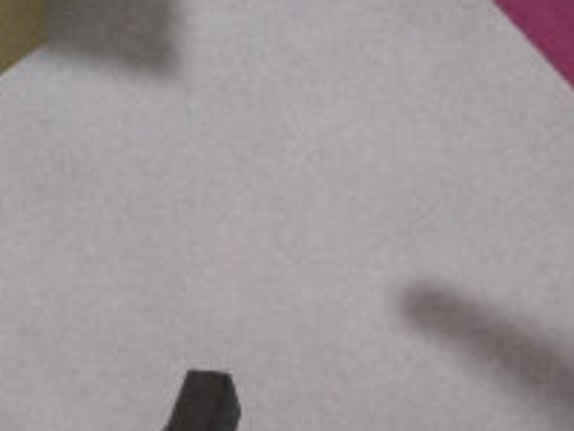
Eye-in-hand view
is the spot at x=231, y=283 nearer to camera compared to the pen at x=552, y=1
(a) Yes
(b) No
b
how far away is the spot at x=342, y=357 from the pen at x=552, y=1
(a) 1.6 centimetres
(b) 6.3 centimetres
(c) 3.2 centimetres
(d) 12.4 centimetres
b
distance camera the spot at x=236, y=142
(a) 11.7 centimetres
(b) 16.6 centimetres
a
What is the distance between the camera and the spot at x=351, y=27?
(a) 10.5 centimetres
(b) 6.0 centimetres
a
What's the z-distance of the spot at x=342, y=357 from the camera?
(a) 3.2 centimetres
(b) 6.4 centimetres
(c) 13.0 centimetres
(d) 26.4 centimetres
c
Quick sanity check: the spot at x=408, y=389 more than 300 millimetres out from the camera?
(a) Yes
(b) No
b
